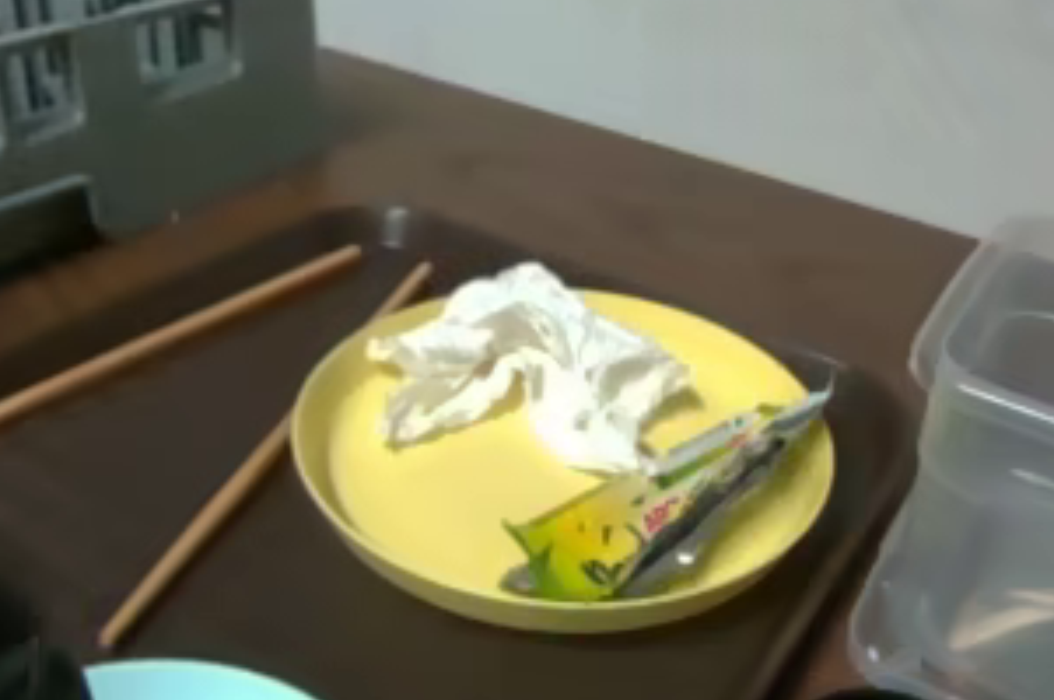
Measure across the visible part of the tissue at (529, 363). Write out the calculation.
True size ~ 12.0 cm
Opposite edges: (373, 343), (689, 384)
Size in the image = sqrt((689 - 373)**2 + (384 - 343)**2) = 319 px
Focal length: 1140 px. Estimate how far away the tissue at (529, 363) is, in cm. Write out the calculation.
Depth = focal length * true size / size in the image = 1140 * 12.0 / 319 = 42.9 cm
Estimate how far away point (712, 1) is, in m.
0.643
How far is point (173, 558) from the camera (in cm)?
34.0
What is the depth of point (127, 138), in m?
0.520
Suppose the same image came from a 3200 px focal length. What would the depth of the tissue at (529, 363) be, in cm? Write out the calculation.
Depth = focal length * true size / size in the image = 3200 * 12.0 / 319 = 120.4 cm
